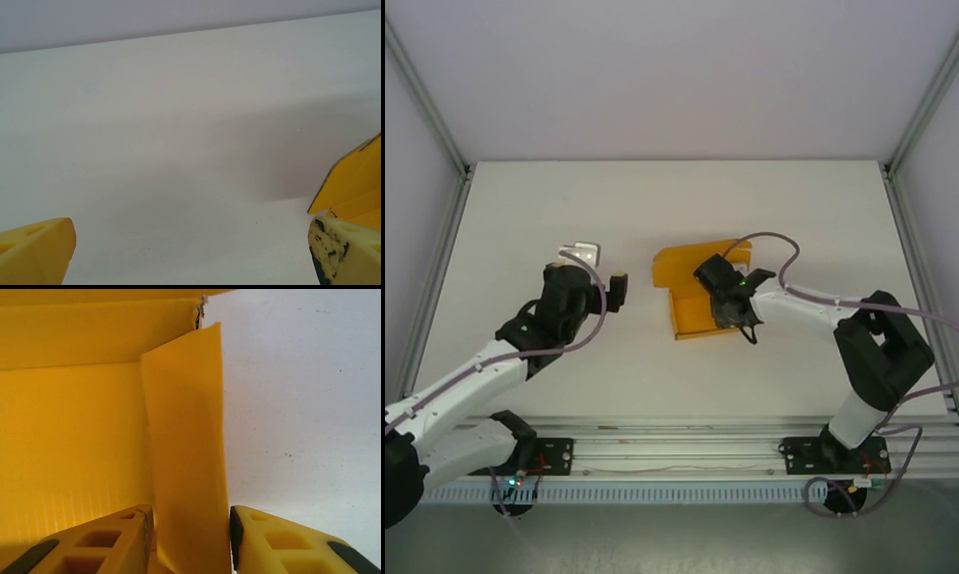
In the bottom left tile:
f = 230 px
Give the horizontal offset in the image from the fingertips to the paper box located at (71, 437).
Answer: 6.0 cm left or so.
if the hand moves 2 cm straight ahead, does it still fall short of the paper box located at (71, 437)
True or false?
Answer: True.
